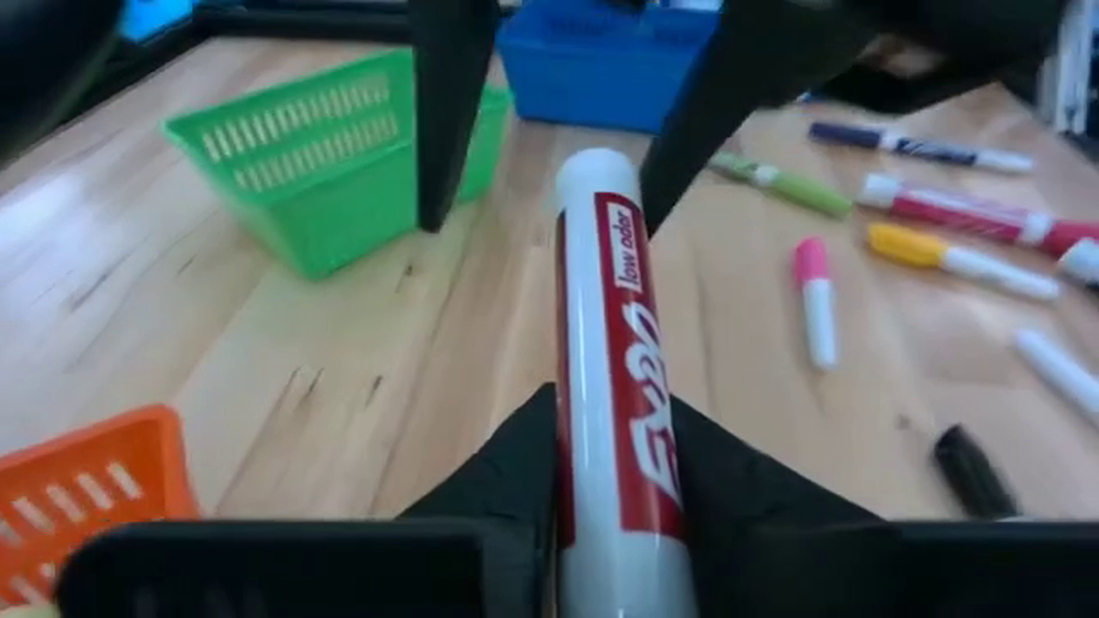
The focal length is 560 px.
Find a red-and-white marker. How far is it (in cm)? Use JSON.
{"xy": [624, 577], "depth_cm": 6.6}
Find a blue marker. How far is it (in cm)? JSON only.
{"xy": [842, 134], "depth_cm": 38.6}
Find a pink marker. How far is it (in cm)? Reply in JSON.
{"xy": [811, 254], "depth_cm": 27.9}
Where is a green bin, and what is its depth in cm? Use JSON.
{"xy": [303, 148], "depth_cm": 33.3}
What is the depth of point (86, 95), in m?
0.419
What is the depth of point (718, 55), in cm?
12.1
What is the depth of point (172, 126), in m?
0.281
